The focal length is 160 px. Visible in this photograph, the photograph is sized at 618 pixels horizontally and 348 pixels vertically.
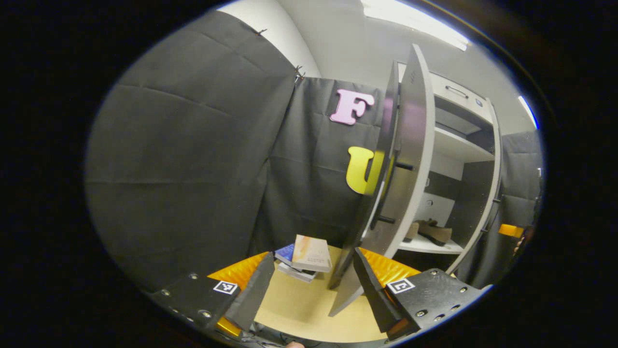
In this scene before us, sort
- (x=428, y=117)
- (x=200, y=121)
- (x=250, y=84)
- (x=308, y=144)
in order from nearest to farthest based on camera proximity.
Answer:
1. (x=428, y=117)
2. (x=200, y=121)
3. (x=250, y=84)
4. (x=308, y=144)

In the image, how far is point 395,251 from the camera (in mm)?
194

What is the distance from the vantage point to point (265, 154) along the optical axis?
0.94 meters

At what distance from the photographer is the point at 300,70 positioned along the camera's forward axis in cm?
103.6

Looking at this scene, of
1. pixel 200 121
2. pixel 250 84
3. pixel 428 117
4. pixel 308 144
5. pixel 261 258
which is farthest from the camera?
pixel 308 144

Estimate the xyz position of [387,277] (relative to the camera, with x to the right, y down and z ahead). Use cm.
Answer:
(5.7, 8.3, 7.9)

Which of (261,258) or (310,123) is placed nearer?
(261,258)

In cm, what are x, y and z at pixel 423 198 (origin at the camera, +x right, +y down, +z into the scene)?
(53.6, 11.5, 57.8)

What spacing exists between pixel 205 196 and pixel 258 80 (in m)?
0.75

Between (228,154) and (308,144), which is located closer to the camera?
(228,154)

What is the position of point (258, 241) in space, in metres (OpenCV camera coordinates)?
(-0.381, 0.546, 1.005)

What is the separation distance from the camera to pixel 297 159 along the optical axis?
3.250ft

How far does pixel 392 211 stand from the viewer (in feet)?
0.83

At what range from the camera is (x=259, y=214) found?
3.318 feet

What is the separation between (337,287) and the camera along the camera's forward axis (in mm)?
583

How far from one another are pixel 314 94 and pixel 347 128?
40.9cm

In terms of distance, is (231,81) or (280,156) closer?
(231,81)

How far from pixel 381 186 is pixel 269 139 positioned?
756 millimetres

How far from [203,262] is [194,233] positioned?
23.1 centimetres

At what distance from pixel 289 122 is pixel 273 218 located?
77.1 centimetres

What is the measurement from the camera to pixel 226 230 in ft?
2.39

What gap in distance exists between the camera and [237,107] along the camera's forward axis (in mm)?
631

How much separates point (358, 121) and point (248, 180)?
827 mm
